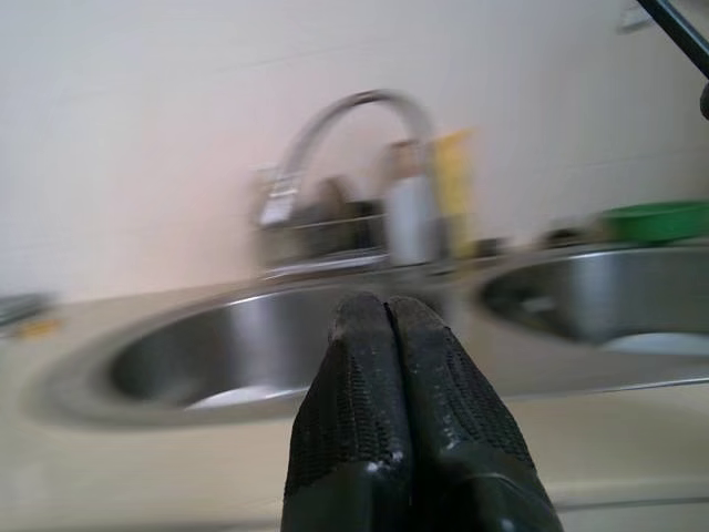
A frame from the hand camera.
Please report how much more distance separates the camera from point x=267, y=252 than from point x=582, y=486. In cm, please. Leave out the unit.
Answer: 52.7
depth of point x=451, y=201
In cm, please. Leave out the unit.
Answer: 67.1
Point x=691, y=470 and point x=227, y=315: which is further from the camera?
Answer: point x=227, y=315
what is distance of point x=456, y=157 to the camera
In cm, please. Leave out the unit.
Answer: 66.9
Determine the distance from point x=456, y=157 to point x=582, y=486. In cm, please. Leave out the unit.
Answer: 55.0
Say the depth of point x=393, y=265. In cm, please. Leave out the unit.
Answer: 68.3
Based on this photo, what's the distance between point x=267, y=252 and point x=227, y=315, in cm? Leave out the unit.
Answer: 12.7
